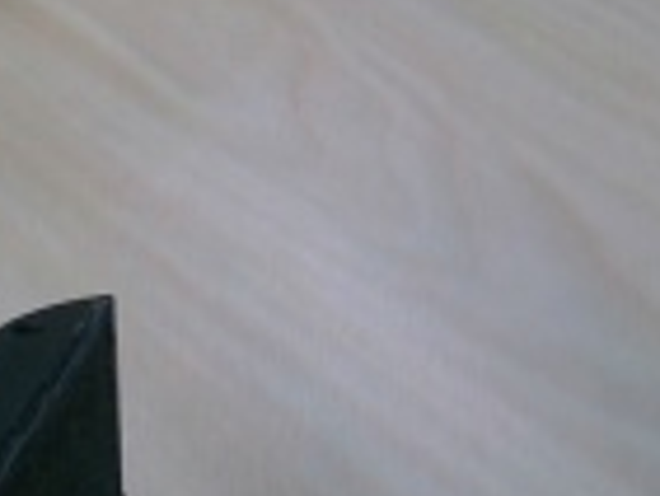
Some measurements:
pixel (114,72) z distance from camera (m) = 0.217
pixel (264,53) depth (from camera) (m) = 0.217
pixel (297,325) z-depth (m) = 0.174
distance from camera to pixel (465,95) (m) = 0.203
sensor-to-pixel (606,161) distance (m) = 0.189
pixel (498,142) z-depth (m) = 0.195
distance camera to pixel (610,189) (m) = 0.186
